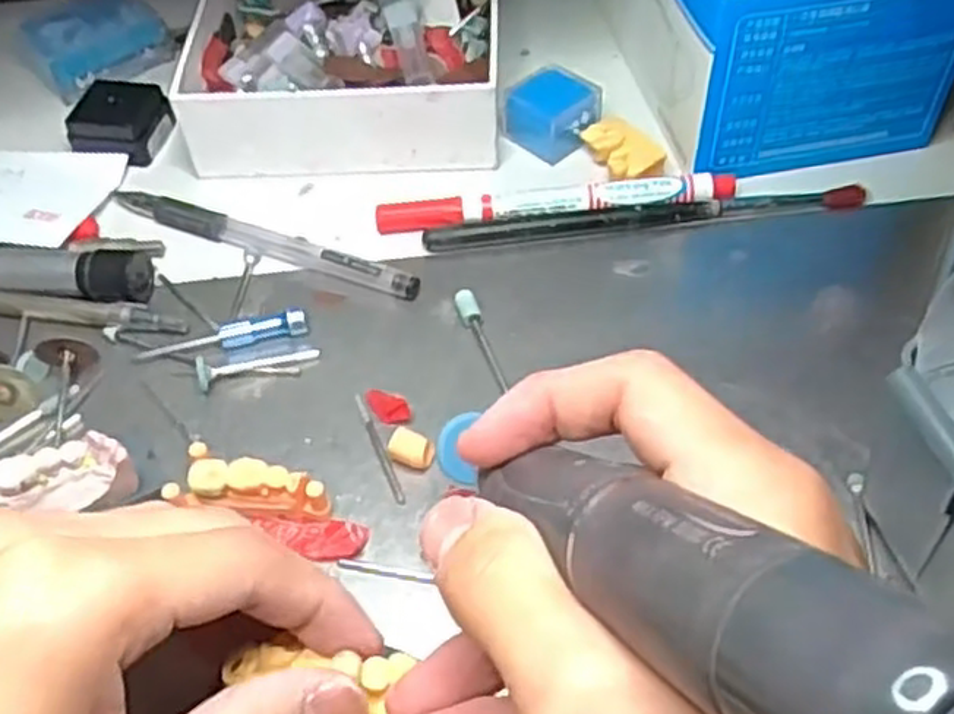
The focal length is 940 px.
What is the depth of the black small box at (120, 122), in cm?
39.5
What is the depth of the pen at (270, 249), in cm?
35.2
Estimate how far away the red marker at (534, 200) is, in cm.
35.6
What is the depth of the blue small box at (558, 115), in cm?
38.2
